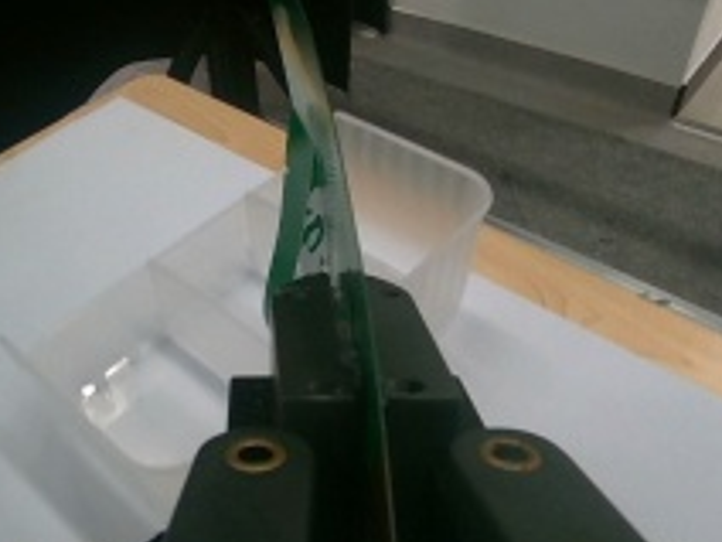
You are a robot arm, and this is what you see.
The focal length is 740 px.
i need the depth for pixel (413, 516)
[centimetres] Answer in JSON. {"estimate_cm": 8.0}
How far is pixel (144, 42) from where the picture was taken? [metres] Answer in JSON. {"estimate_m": 1.635}
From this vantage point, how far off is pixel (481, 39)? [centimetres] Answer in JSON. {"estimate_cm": 187.8}
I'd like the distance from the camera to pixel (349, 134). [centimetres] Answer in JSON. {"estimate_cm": 44.3}
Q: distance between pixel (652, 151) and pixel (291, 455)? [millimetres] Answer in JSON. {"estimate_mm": 1701}
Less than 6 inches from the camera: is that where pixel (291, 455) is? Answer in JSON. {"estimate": true}
